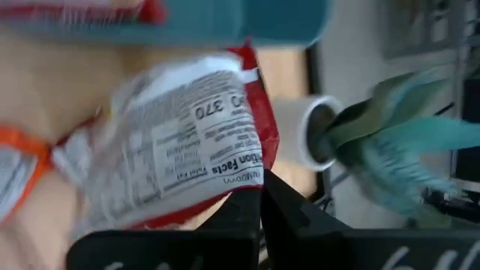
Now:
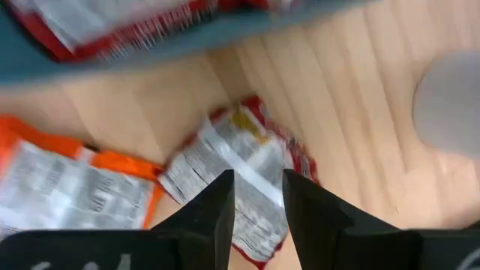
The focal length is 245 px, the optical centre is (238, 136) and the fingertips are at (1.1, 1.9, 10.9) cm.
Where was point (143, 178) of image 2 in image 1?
[28, 151]
